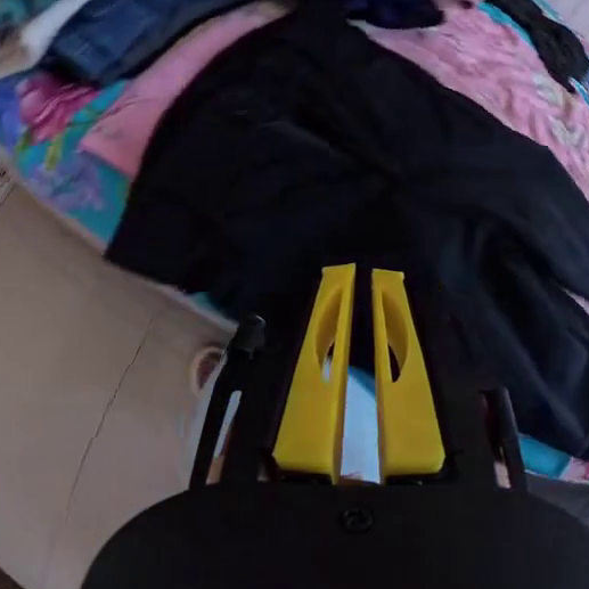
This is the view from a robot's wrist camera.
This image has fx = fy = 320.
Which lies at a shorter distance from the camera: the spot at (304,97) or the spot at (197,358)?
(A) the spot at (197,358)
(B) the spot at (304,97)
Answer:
(B) the spot at (304,97)
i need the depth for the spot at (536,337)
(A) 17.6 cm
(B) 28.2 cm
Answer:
(B) 28.2 cm
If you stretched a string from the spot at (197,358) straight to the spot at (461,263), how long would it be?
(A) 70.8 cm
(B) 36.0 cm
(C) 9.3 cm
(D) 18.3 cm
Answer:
(A) 70.8 cm
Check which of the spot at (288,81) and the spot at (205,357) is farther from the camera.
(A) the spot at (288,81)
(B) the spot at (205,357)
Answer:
(B) the spot at (205,357)
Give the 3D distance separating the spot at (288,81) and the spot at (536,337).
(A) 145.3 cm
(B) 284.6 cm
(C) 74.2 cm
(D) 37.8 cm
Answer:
(D) 37.8 cm
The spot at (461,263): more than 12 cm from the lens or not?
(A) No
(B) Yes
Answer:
(B) Yes
